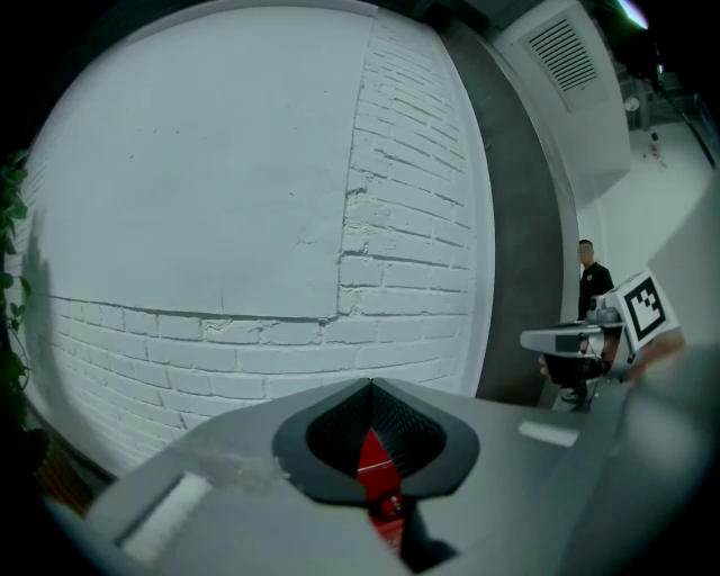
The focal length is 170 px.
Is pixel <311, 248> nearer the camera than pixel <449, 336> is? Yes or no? yes
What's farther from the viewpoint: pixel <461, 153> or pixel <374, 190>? pixel <461, 153>
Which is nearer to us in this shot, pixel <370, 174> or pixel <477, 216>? pixel <370, 174>
